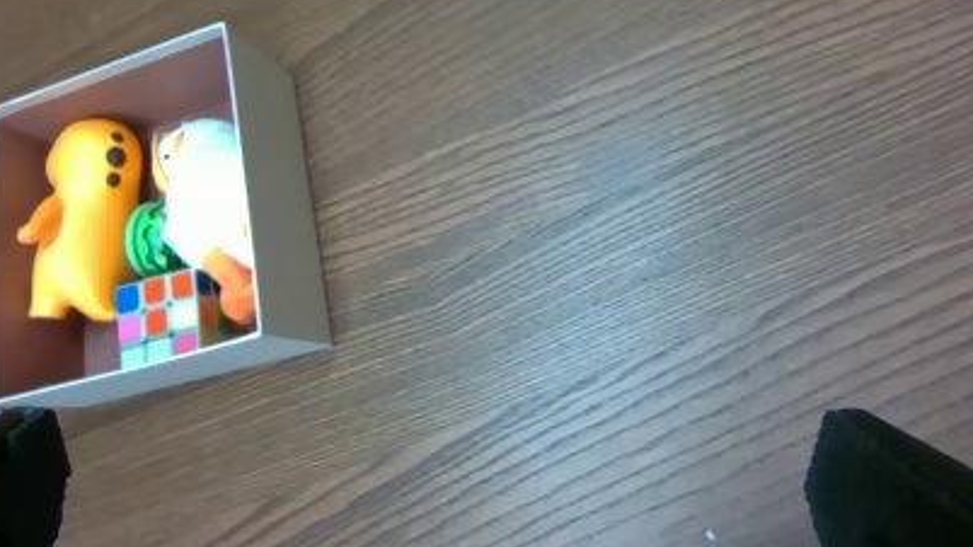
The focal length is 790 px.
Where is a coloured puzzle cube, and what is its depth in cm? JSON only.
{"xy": [170, 303], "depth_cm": 47.0}
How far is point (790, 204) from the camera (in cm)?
42.8
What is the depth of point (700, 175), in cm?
44.8
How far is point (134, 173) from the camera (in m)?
0.529
